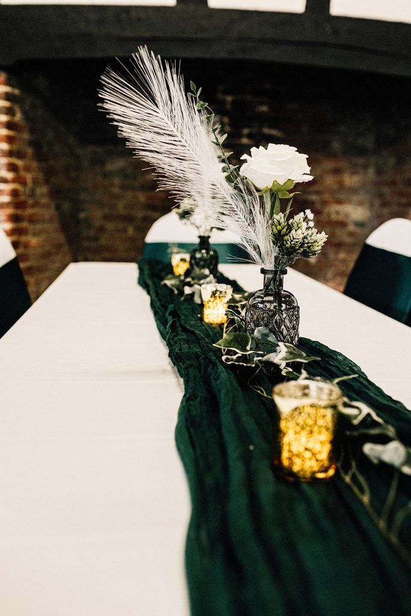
**Depth of the ivy leaf @ 287,355 from the viewer (mm)? Write numbers in words.**
seven hundred seventy-eight millimetres

**Depth of the floral arrangement @ 209,163 from the viewer (mm)? Write numbers in words.**
eight hundred ninety-six millimetres

**Depth of the cut glass vase @ 274,308 from the viewer (mm)? Write numbers in words.**
eight hundred eighty-three millimetres

**Depth of the white rose @ 275,165 from the viewer (mm)? Write numbers in words.**
eight hundred eleven millimetres

**Depth of the surface at 204,422 from the viewer (mm)? Write numbers in words.**
six hundred ninety-five millimetres

**Depth of the surface at 22,514 from the viewer (mm)? Write numbers in words.**
five hundred ninety-one millimetres

**From the viewpoint of this shot, is the surface at 392,484 under 200 millimetres away? True or false?**
false

**How far does the surface at 274,254 lie from the point of view of this shot (mm)? Write numbers in words.**
eight hundred fifty-three millimetres

